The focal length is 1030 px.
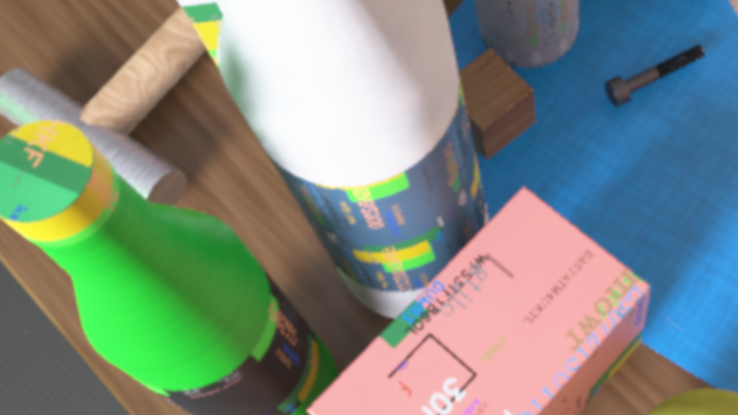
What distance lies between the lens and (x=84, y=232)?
0.294 m

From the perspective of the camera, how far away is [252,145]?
550 millimetres

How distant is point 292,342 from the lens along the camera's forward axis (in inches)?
16.29

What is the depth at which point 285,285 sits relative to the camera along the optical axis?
51.4cm

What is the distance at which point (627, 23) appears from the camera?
0.539 meters

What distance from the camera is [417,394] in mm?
398
